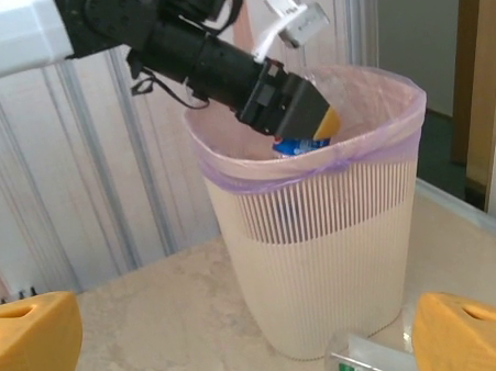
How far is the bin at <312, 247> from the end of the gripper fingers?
369 mm

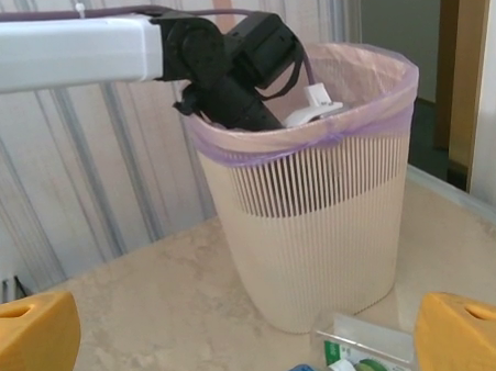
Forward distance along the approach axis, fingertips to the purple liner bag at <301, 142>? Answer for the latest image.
293 mm

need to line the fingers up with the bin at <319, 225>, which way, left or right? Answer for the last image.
right

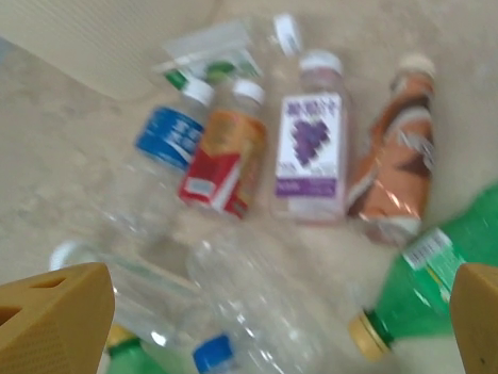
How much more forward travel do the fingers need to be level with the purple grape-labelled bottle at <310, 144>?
245 mm

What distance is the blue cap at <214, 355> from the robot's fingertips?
267 mm

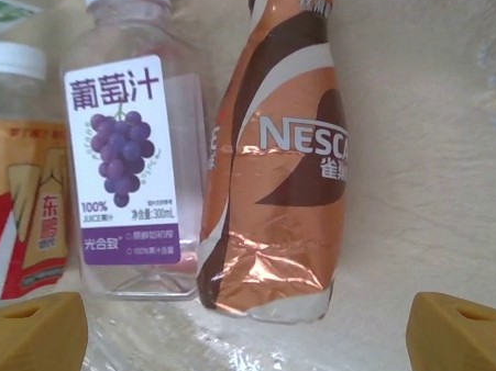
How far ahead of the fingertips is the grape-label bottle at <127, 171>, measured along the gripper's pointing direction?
103 mm

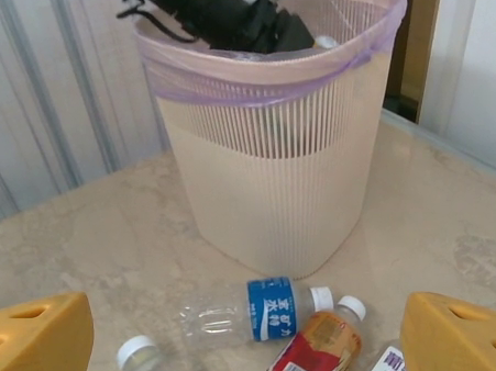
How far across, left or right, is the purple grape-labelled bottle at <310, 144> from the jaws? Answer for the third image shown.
23 mm right

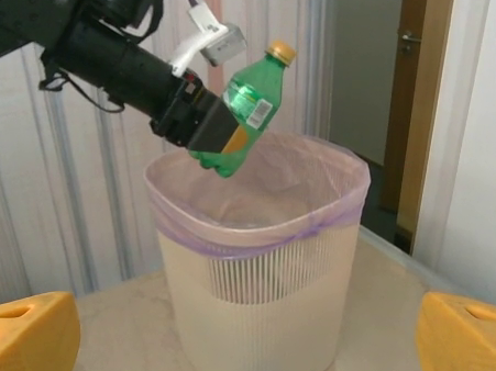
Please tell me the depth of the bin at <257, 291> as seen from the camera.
472 mm

